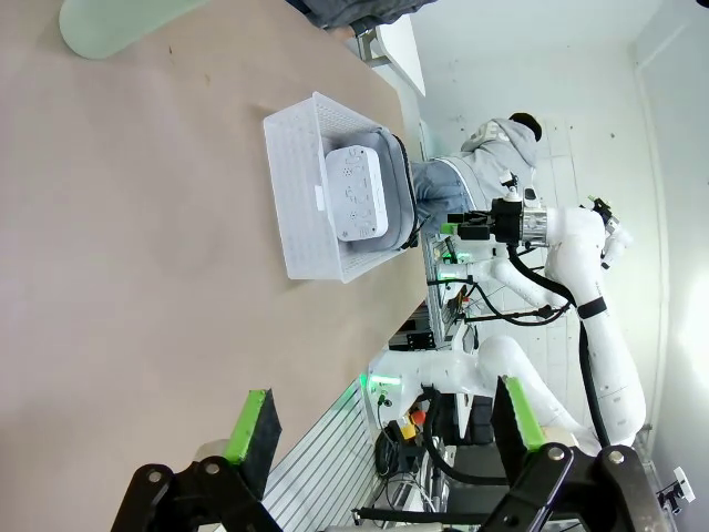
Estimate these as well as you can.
| closer one (the basket seen at <294, 188>, the cup seen at <122, 22>) | the cup |
| closer one (the box seen at <357, 193>, the point at <217, 40>) | the point at <217, 40> |
| closer one (the point at <145, 143>, the point at <622, 88>) | the point at <145, 143> |
| closer one (the point at <386, 487>, the point at <647, 387>) | the point at <386, 487> |
